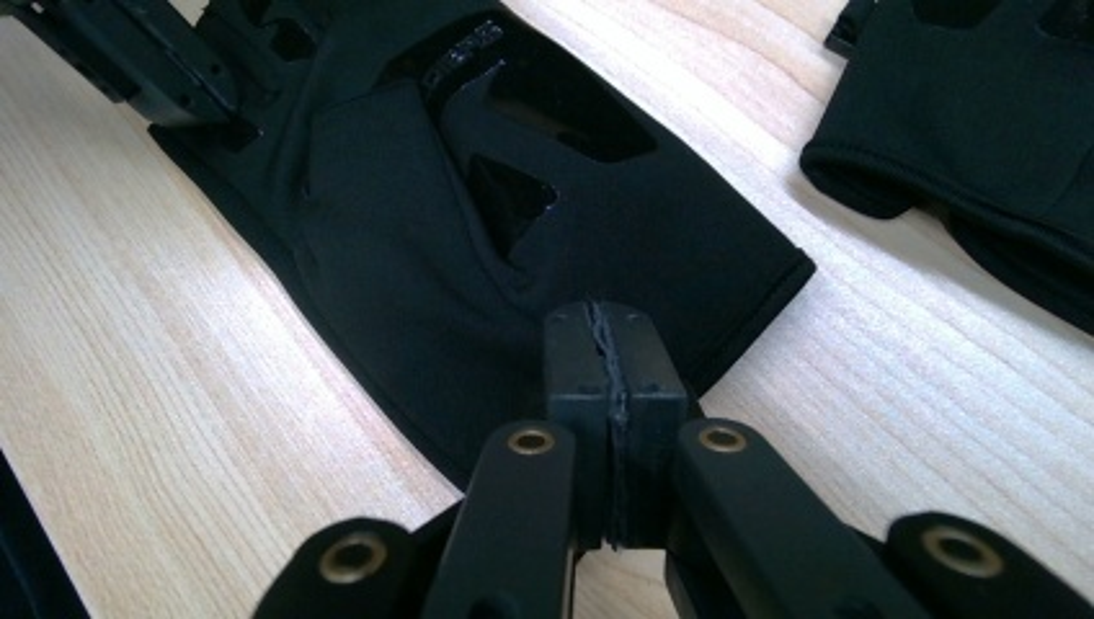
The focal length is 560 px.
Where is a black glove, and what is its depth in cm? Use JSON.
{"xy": [452, 189], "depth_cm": 13.6}
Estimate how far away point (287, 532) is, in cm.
13.8
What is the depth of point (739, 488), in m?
0.06
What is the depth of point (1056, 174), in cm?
12.0
